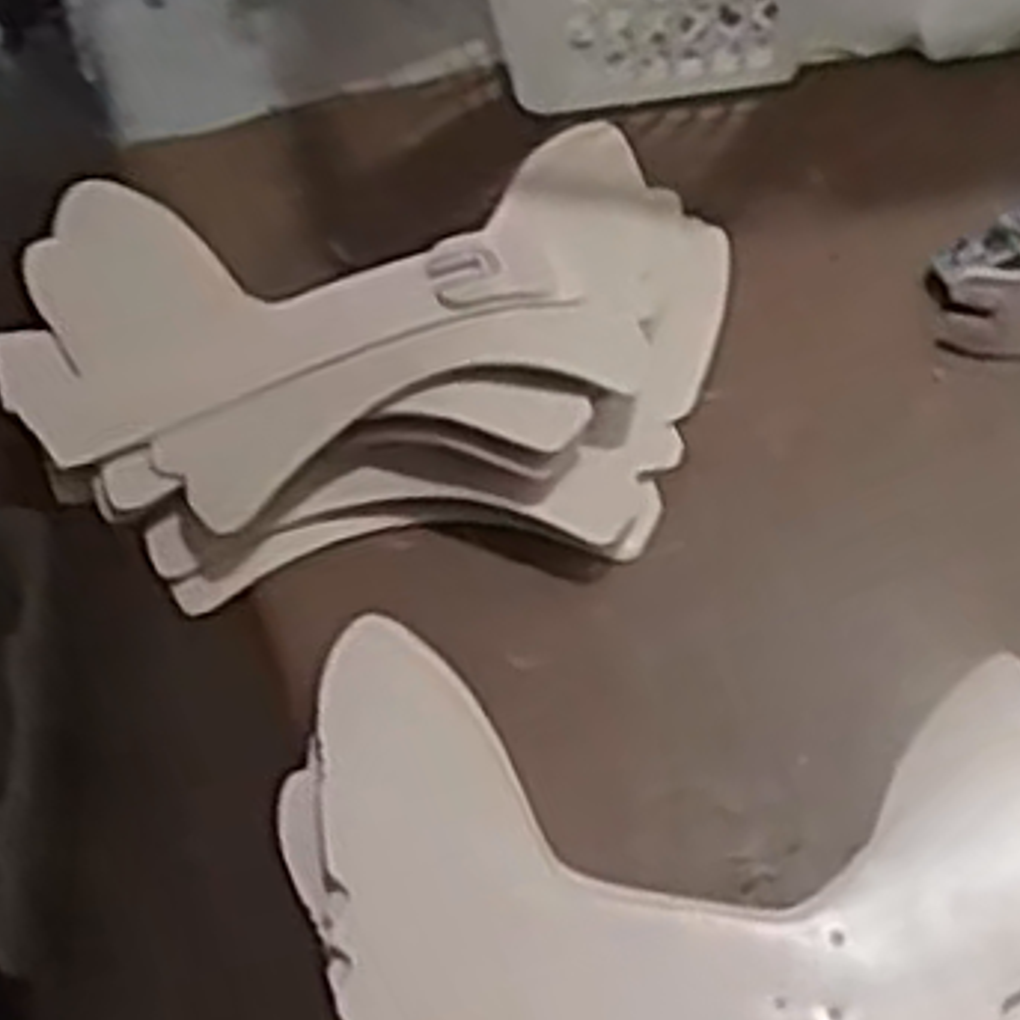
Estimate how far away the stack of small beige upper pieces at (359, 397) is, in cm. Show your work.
Endpoints: (0, 375), (730, 289)
Actual span ≈ 24.5 cm
Apparent span = sqrt((730 - 0)^2 + (375 - 289)^2) = 735 px
Focal length ≈ 1780 px
Depth = focal length * actual span / apparent span = 1780 * 24.5 / 735 = 59.3 cm
